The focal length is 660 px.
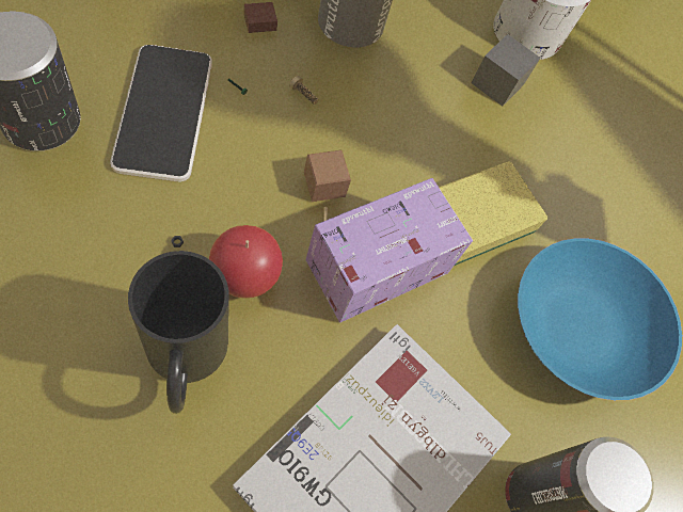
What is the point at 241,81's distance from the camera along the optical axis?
27.32 inches

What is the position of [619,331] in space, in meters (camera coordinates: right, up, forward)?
(0.264, -0.071, 0.635)

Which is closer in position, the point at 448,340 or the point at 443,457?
the point at 443,457

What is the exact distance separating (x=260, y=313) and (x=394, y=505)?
19.7 centimetres

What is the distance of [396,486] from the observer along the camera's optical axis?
527 mm

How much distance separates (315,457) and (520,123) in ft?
1.400

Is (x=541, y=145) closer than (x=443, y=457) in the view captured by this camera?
No

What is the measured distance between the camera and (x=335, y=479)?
52.2 cm

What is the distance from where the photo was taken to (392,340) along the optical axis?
579mm

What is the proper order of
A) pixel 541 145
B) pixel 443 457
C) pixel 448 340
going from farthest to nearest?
pixel 541 145, pixel 448 340, pixel 443 457

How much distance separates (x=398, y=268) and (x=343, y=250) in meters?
0.048

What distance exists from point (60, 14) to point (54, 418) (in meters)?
0.430

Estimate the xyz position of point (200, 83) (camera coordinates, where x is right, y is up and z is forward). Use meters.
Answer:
(-0.145, 0.177, 0.674)

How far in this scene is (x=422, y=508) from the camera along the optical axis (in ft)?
1.716

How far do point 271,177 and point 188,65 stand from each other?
0.154 metres

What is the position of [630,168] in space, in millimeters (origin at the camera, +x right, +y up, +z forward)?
(314, 96, 727)

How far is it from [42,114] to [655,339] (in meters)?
0.591

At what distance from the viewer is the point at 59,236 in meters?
0.589

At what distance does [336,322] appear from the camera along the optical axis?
0.597 meters

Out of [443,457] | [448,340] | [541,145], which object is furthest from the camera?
[541,145]

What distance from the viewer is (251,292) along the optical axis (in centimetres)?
55.9

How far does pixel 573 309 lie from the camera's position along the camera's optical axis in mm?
637
